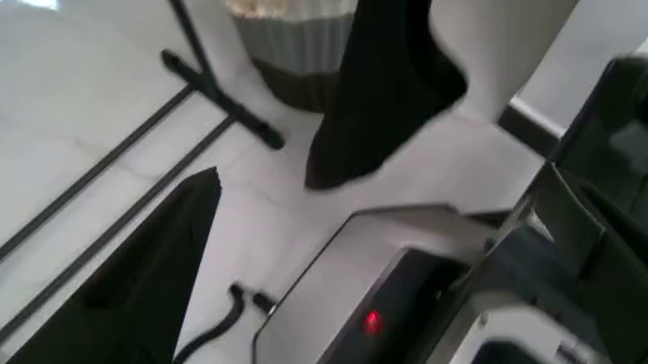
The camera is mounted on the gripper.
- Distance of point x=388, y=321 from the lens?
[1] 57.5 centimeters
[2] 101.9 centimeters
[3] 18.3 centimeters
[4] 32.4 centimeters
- 1
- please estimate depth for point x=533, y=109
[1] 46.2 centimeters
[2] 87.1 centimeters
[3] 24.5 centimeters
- 2
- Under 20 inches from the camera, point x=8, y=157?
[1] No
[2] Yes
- 1
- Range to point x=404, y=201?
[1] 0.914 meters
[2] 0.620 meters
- 1
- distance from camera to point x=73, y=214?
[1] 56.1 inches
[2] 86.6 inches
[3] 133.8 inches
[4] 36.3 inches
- 4
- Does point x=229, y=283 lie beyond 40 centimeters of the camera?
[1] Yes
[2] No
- 1
